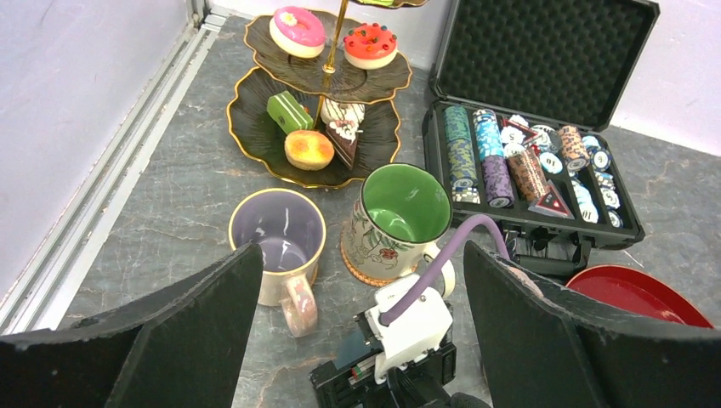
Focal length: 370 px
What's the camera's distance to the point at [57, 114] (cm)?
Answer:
40.7 cm.
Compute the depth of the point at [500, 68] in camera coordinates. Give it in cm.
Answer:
60.1 cm.
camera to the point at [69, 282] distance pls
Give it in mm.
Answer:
379 mm.
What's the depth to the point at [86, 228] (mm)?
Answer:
421 mm.
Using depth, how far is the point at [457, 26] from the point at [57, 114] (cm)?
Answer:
53.8 cm.
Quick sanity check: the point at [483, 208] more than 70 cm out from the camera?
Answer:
No.
